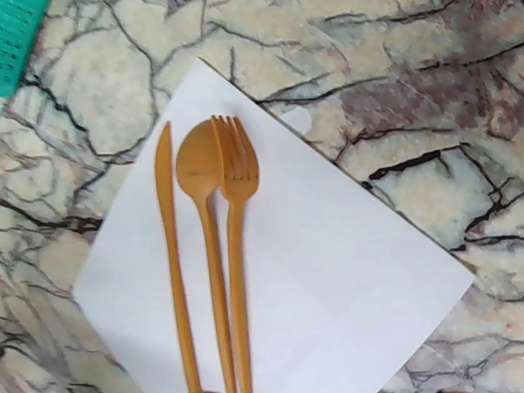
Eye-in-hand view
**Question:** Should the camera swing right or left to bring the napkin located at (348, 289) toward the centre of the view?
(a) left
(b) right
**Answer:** b

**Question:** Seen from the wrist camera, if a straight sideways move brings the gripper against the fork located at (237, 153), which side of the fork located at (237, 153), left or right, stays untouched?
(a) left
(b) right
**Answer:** a

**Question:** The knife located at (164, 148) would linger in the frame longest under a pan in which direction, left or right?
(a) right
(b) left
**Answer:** b

